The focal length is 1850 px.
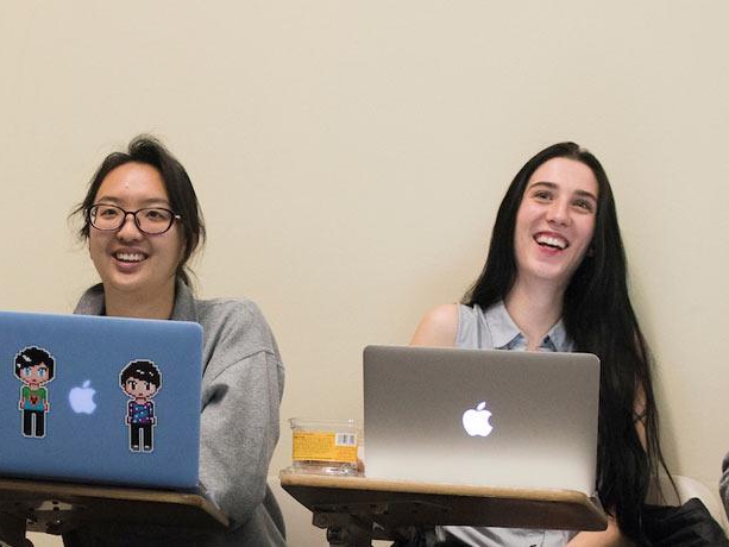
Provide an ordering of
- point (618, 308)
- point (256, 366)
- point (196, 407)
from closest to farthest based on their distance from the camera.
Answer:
point (196, 407), point (256, 366), point (618, 308)

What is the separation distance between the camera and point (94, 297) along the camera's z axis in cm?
357

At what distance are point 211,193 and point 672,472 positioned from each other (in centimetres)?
122

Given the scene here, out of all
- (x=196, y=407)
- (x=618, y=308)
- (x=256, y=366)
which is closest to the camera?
(x=196, y=407)

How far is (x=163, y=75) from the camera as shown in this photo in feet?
14.5

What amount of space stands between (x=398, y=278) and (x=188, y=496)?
5.50ft

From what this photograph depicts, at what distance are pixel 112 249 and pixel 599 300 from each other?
3.43ft

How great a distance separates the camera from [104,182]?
358cm

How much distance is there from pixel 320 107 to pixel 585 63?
60cm

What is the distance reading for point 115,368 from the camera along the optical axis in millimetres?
2642

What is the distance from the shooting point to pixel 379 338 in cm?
426

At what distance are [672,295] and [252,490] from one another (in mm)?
1395

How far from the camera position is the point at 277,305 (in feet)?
14.1

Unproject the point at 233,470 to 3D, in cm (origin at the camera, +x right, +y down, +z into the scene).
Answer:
(-21, 32, 297)

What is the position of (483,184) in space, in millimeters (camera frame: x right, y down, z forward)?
(263, -199, 4235)

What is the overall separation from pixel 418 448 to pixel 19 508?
0.64 meters

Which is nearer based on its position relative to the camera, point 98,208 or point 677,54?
point 98,208

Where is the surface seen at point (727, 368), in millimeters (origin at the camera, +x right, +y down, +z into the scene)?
(758, 200, 4054)

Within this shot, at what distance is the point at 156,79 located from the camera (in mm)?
4430

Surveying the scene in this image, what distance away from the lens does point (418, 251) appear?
13.9ft

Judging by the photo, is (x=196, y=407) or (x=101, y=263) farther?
(x=101, y=263)

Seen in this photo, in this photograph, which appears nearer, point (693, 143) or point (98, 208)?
point (98, 208)

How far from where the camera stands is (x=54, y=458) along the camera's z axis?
8.70 feet
